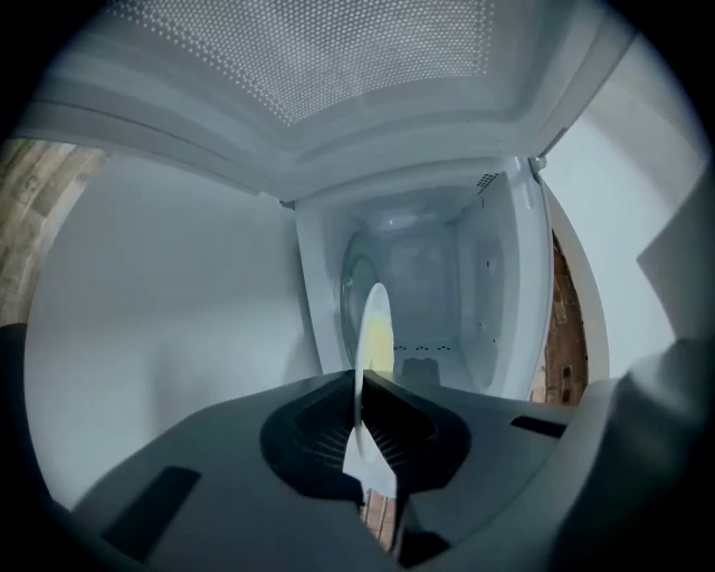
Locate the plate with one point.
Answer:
[374, 320]

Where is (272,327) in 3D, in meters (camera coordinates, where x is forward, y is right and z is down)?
(0.151, -0.083, 0.039)

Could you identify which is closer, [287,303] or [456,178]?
[456,178]

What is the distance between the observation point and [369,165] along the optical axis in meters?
0.11

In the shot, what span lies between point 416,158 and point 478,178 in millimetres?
63

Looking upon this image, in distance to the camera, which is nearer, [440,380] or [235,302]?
[235,302]

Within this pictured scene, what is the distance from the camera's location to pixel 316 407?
0.06 metres

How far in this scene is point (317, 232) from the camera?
0.539 ft

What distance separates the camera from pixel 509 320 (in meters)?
0.13

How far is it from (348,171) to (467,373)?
1.200 feet

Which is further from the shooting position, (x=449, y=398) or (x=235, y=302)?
(x=235, y=302)

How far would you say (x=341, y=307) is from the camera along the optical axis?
0.19 meters

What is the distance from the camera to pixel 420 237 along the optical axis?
36.2 centimetres

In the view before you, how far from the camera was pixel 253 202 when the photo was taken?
0.13m

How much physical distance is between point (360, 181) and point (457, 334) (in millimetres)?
386

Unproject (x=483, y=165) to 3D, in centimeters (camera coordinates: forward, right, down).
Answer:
(9.7, 9.9, -9.6)

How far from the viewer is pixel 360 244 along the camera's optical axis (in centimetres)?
26.0

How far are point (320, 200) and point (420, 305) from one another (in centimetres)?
33.1
